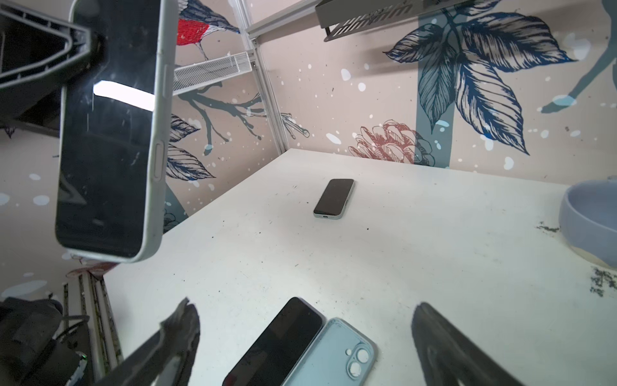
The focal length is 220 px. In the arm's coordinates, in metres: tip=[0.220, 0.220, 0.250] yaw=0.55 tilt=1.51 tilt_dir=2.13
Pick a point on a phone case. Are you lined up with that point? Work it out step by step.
Phone case: pixel (333, 362)
Where the gripper would land if lowered straight down: below the image
Error right in the image ≈ -0.017 m
Error up in the image ≈ 0.083 m
Image right, in the arm's axes = (cos(yaw), sin(yaw)) = (cos(0.55), sin(0.55)) = (0.853, 0.523)
Image up, in the arm's axes = (-sin(yaw), cos(yaw)) = (-0.523, 0.853)
Move = error right × image right + error up × image up = -0.017 × (0.853, 0.523) + 0.083 × (-0.523, 0.853) = (-0.058, 0.062) m
Target = tip + move = (0.220, 0.220) + (-0.058, 0.062) = (0.162, 0.282) m
Length of the move = √((-0.058)² + 0.062²) = 0.085 m
Lined up (within 0.02 m)? 0.085 ≥ 0.02, so no
